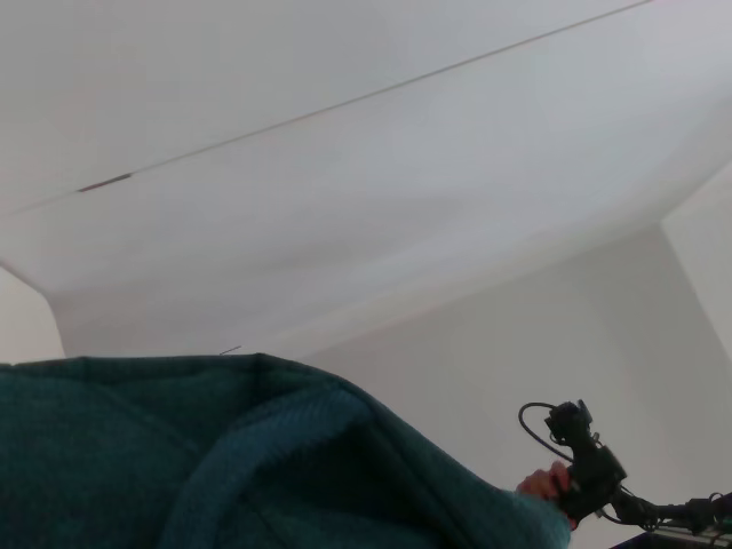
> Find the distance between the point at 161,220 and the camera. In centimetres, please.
The point at 161,220 is at a depth of 68.5 centimetres.
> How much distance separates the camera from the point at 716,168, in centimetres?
The point at 716,168 is at a depth of 144.4 centimetres.
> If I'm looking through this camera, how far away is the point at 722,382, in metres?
In camera coordinates, the point at 722,382 has a depth of 1.798 metres.
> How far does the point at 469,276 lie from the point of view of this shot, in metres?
In this image, the depth of the point at 469,276 is roughly 1.511 metres.
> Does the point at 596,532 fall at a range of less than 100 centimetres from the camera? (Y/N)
N
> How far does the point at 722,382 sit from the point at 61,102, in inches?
Taking depth into account, the point at 61,102 and the point at 722,382 are 70.3 inches apart.
